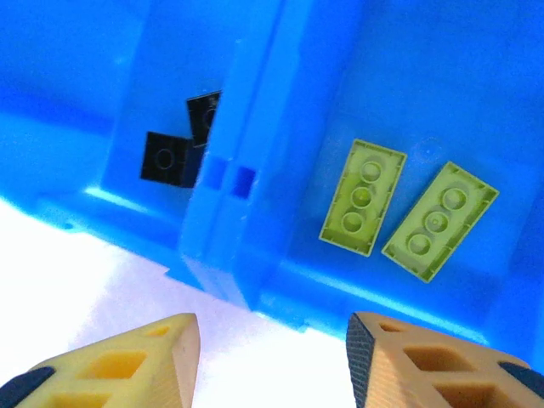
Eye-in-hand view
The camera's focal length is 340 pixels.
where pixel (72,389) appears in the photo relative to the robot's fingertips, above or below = below
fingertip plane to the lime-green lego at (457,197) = 10.5 cm
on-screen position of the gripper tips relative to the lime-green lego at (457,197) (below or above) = below
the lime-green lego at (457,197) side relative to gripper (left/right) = right
